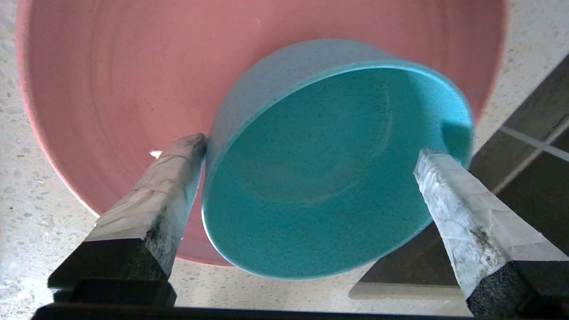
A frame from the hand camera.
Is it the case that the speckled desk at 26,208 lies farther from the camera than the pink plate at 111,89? yes
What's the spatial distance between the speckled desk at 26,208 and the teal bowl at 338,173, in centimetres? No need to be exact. 17 cm
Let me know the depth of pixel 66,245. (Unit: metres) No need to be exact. 0.18 m
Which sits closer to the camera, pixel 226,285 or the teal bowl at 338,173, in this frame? the teal bowl at 338,173
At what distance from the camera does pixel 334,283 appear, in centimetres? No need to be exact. 29 cm
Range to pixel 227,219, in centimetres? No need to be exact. 14 cm
